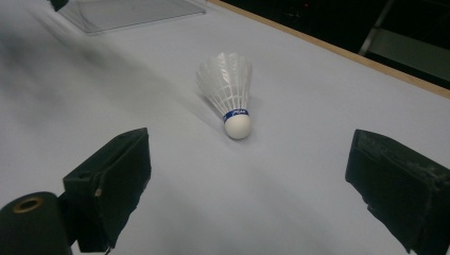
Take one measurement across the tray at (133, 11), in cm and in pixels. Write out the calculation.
Actual span ≈ 19.9 cm
Opposite edges: (64, 16), (180, 16)
Span in pixels = 180 - 64 = 116 px
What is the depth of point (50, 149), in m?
0.194
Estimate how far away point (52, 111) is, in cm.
22.7
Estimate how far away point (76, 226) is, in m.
0.061
